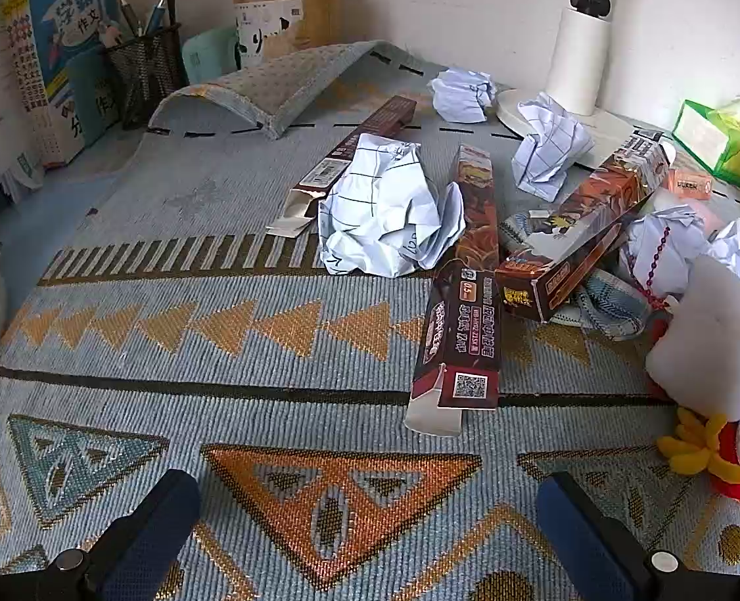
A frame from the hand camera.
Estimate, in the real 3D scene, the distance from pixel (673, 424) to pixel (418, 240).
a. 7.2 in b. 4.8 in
b

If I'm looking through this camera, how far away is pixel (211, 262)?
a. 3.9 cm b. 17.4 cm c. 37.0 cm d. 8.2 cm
b

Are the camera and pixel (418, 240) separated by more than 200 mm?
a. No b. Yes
a

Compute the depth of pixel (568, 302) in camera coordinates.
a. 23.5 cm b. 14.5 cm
b

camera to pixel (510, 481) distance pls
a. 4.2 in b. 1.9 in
a

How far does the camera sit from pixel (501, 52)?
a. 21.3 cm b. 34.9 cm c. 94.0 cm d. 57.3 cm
b

